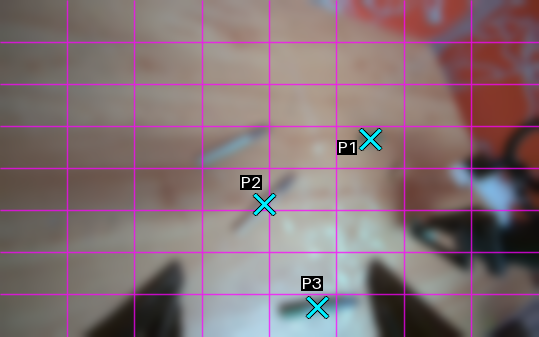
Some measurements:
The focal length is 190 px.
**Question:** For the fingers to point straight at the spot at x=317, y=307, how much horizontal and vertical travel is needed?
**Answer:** Right by 2.4 inches / down by 7.4 inches.

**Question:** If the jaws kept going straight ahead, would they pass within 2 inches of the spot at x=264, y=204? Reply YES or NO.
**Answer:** NO.

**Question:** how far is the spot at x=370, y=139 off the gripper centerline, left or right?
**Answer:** Right by 7.9 inches.

